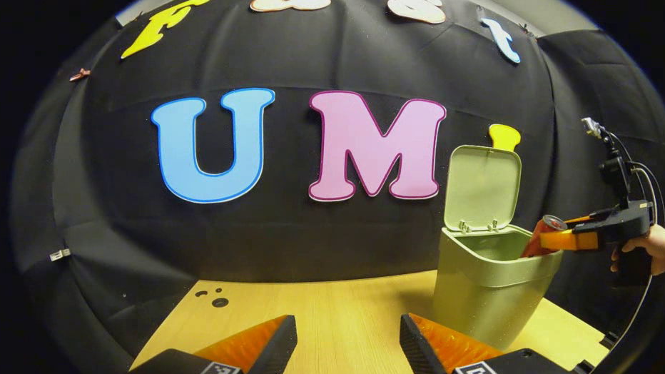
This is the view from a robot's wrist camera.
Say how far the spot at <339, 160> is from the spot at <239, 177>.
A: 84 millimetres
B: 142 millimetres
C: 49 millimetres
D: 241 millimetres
D: 241 millimetres
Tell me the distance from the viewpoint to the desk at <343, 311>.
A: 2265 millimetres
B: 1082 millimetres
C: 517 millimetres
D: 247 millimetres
C: 517 millimetres
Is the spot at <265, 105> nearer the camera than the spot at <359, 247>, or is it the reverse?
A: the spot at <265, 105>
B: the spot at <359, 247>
A: the spot at <265, 105>
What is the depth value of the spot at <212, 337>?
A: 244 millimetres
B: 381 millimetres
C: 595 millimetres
B: 381 millimetres
